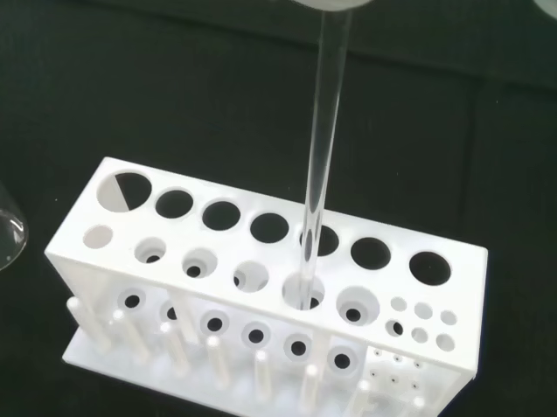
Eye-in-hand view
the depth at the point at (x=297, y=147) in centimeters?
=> 45.5 cm
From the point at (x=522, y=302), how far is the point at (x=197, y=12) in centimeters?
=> 41.5 cm
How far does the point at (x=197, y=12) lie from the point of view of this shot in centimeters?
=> 56.0 cm
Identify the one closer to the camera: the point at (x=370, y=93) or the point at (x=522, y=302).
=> the point at (x=522, y=302)
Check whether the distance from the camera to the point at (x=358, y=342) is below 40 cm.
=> yes
